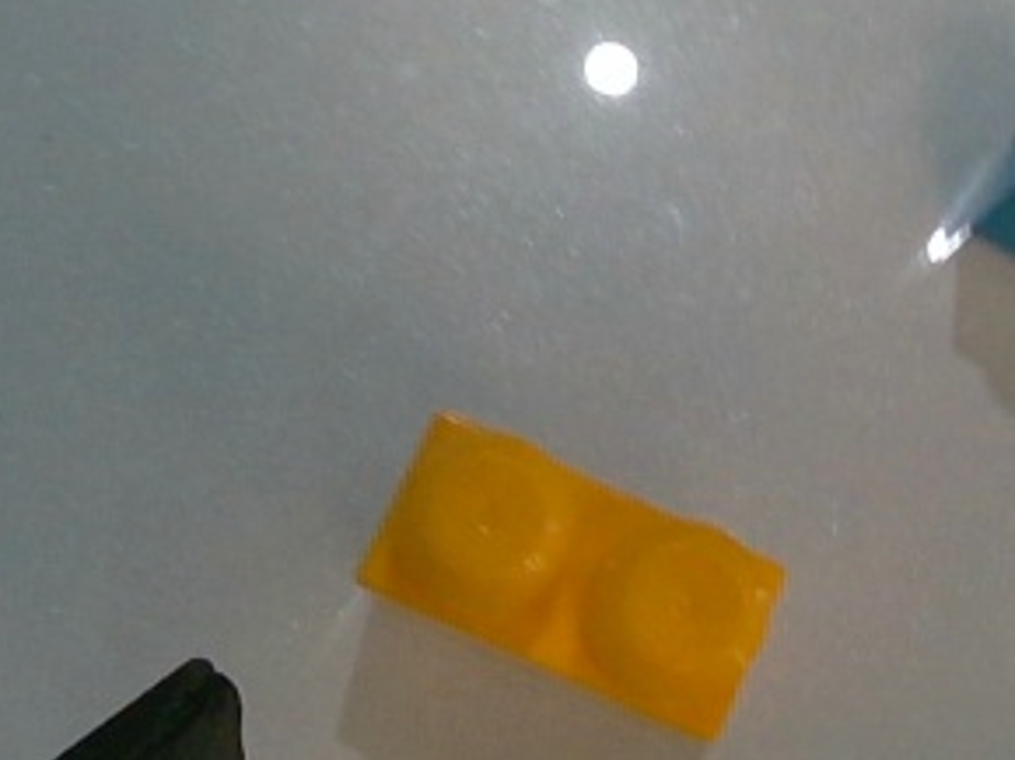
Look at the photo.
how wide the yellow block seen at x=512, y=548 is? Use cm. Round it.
around 3 centimeters
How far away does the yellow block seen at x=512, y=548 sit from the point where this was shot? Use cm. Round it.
around 20 centimeters
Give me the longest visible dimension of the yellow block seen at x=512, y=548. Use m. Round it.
around 0.06 meters
